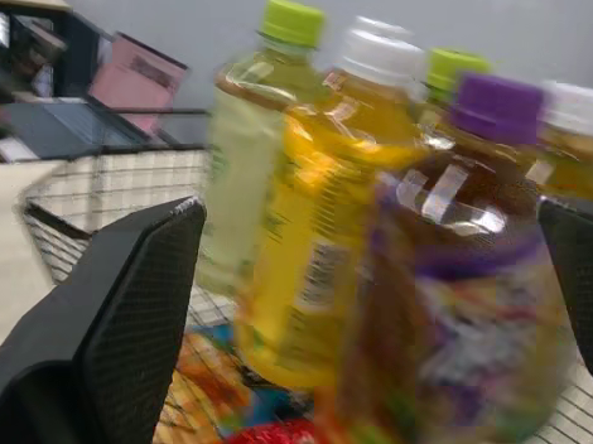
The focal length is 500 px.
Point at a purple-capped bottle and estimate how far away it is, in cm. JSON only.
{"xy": [458, 270], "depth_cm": 13.9}
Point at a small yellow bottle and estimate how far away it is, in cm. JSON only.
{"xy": [357, 133], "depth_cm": 19.4}
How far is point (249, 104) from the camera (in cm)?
24.5
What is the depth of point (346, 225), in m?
0.19
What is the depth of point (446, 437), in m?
0.15
